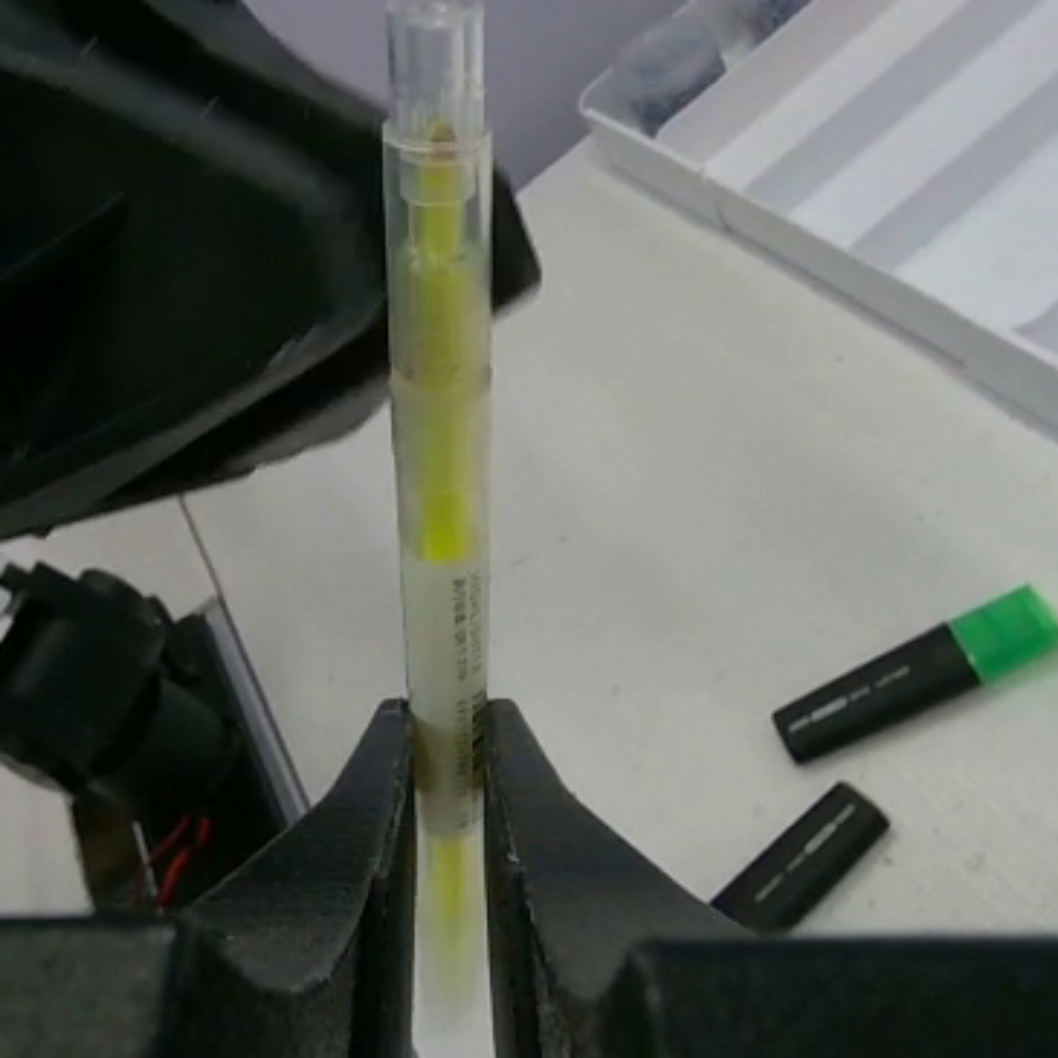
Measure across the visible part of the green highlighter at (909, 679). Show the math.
Actual size ≈ 10.4 cm
Endpoints: (784, 738), (1055, 612)
Apparent size = √((1055 − 784)² + (738 − 612)²) = 299 px
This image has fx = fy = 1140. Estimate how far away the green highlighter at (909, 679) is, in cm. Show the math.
Depth = focal length × actual size ÷ apparent size = 1140 × 10.4 ÷ 299 = 39.7 cm
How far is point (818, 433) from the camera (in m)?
0.511
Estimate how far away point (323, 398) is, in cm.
13.8
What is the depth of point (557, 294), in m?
0.656
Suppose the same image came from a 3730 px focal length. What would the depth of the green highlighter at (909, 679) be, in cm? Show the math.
Depth = focal length × actual size ÷ apparent size = 3730 × 10.4 ÷ 299 = 129.7 cm
